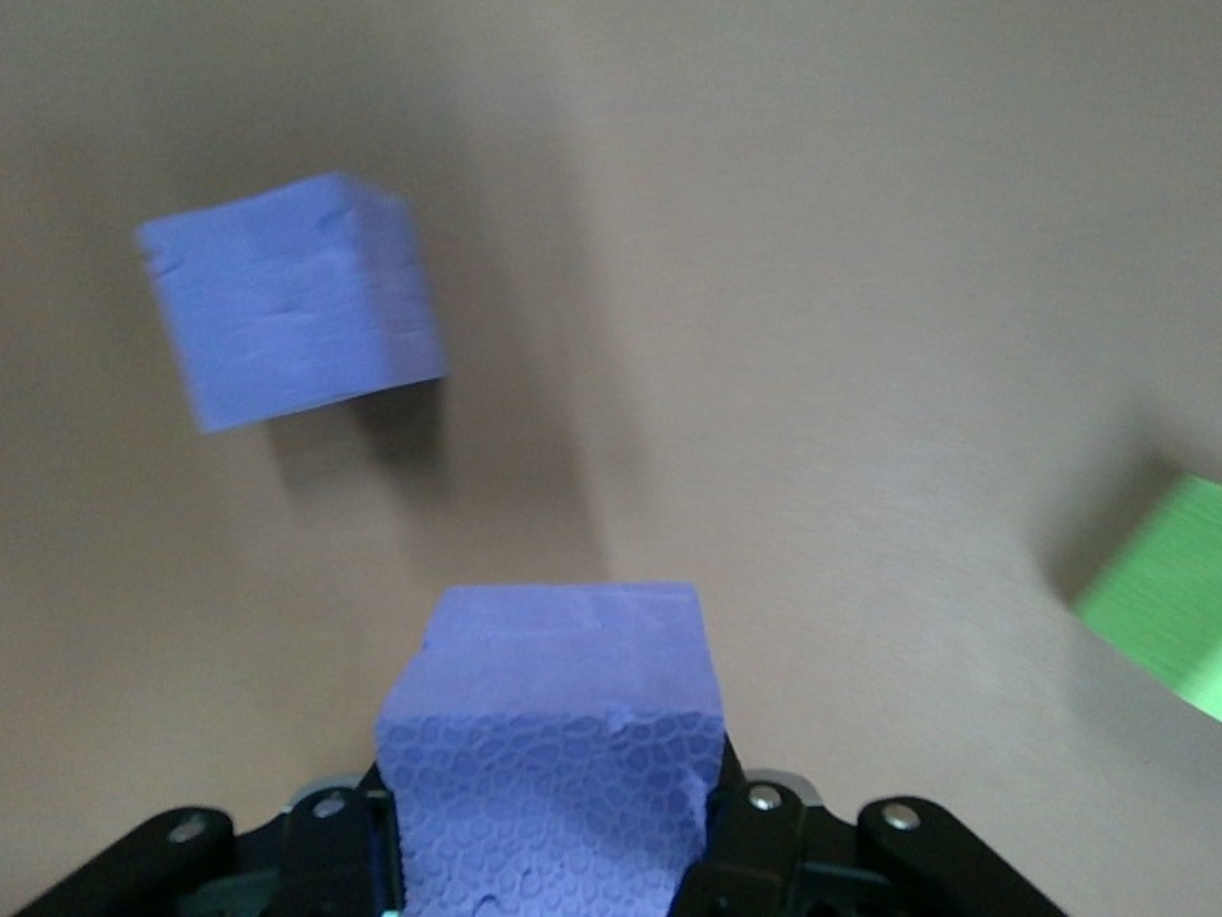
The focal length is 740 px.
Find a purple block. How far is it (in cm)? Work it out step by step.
Pixel: (291, 287)
Opposite edges: (169, 327), (421, 266)
Size in pixels = √((421 − 169)² + (327 − 266)²) = 259 px
Physical size ≈ 8.0 cm
Depth = focal length × physical size / size in pixels = 740 × 8.0 / 259 = 22.9 cm
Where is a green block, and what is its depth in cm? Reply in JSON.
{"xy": [1156, 600], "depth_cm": 22.1}
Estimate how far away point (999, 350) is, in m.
0.25
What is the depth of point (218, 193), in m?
0.26
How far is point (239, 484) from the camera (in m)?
0.28
